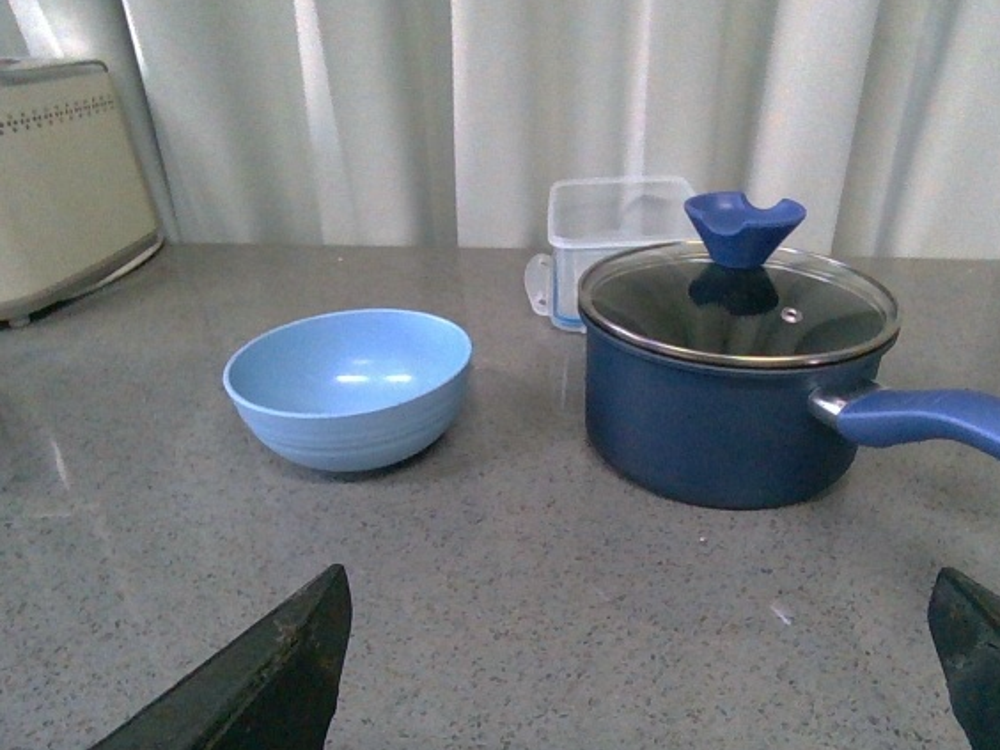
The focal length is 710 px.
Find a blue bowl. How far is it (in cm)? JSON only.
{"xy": [351, 390], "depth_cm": 44.9}
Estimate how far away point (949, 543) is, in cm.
34.6
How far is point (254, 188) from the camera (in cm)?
74.5
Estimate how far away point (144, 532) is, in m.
0.353
